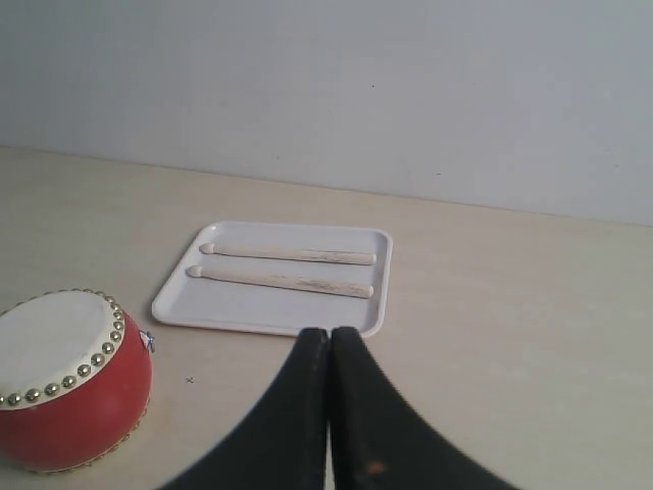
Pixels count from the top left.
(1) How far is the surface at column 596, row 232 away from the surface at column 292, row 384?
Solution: About 63.5 cm
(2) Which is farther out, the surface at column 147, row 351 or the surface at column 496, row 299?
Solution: The surface at column 496, row 299
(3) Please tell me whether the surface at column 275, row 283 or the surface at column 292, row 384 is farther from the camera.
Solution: The surface at column 275, row 283
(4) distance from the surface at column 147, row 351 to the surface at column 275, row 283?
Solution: About 17.0 cm
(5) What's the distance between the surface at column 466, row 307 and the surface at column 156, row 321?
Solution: About 33.4 cm
